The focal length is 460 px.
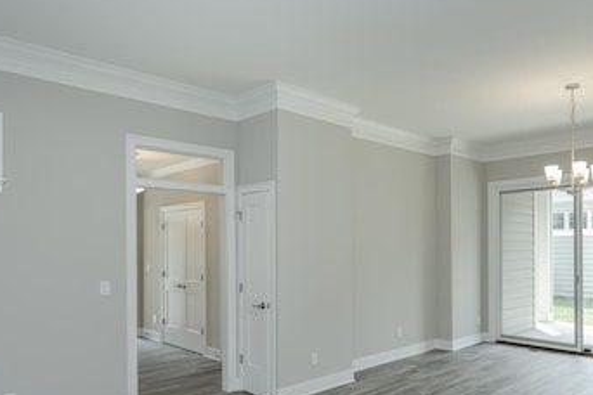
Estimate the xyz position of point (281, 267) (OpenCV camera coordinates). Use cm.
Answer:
(-13, 73, 467)

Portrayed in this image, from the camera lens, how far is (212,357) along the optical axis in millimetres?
6581

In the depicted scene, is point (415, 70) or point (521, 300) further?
point (521, 300)

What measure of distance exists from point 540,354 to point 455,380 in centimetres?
198

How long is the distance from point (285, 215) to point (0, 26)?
2.65 metres

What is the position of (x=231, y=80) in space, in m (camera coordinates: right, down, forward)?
(-0.59, -1.08, 4.66)

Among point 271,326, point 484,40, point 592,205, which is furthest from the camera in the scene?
point 592,205

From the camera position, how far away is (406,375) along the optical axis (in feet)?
17.4

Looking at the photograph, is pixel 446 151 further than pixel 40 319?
Yes

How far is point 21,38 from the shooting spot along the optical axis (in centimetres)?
386

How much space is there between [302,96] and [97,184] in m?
2.12

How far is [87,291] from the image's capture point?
163 inches

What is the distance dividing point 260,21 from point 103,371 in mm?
3196

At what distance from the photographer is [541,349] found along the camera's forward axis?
6406mm

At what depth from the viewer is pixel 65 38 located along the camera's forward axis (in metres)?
3.85

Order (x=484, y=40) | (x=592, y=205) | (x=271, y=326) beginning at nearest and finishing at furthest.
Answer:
1. (x=484, y=40)
2. (x=271, y=326)
3. (x=592, y=205)

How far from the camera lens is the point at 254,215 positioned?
4.94m

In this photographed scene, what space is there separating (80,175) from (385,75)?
2.85m

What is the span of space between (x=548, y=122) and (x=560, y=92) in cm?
125

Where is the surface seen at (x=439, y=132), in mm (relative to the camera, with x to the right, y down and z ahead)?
(2019, -872, 6448)

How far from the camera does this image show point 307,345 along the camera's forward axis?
478 cm

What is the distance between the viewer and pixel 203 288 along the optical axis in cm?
690

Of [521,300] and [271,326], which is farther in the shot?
[521,300]
